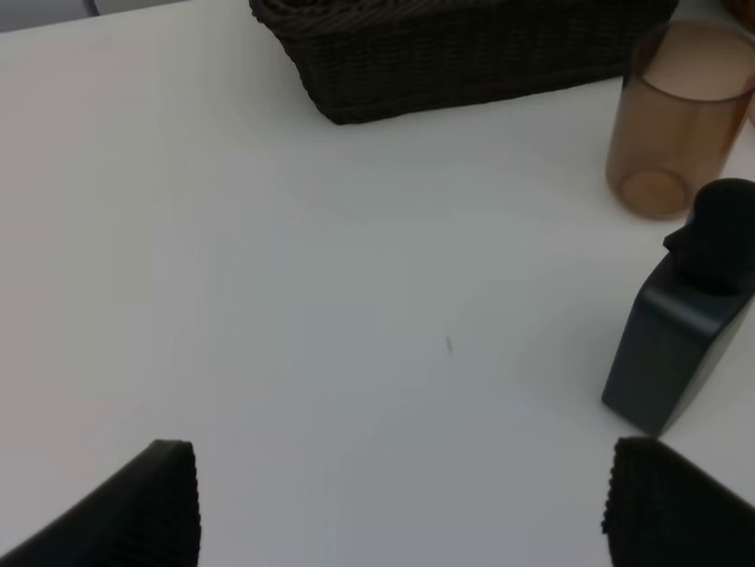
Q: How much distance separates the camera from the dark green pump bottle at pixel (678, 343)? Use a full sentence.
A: Measured from the camera, the dark green pump bottle at pixel (678, 343) is 28.6 cm away.
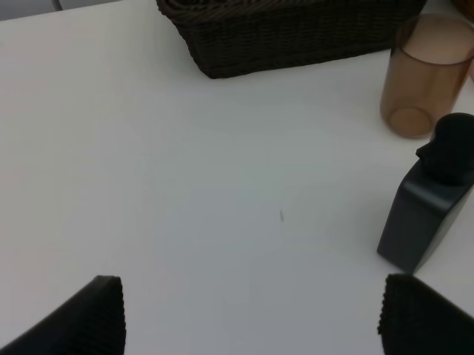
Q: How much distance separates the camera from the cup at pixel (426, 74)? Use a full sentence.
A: Measured from the camera, the cup at pixel (426, 74) is 36.3 cm away.
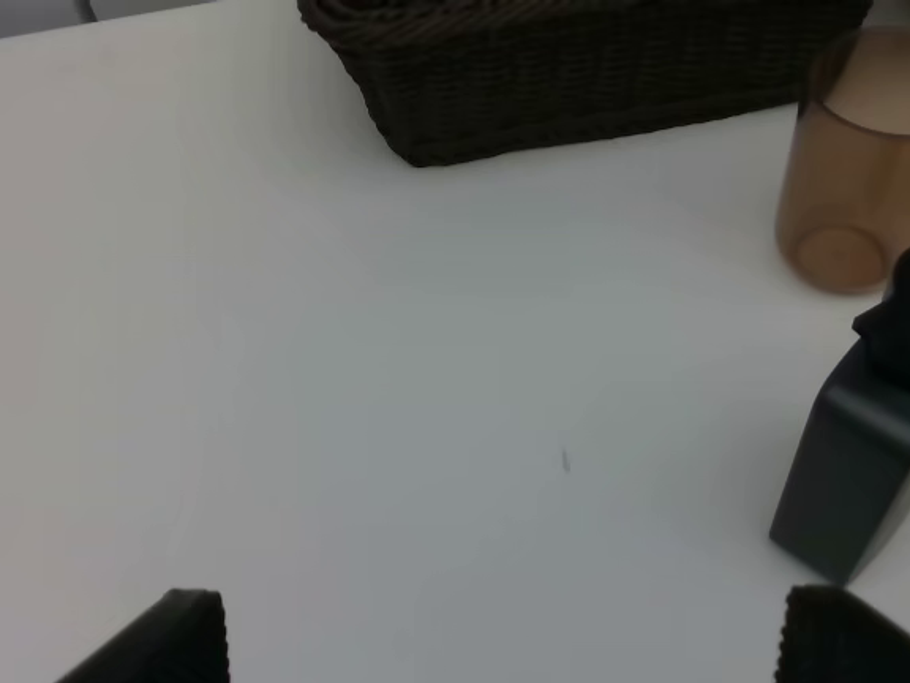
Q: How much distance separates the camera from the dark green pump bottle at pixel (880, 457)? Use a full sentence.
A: Measured from the camera, the dark green pump bottle at pixel (880, 457) is 28.3 cm away.
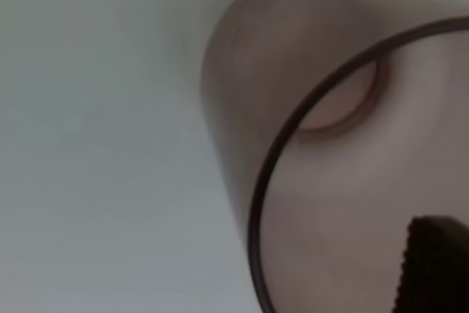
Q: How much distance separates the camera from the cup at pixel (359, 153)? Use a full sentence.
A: Measured from the camera, the cup at pixel (359, 153) is 21.6 cm away.
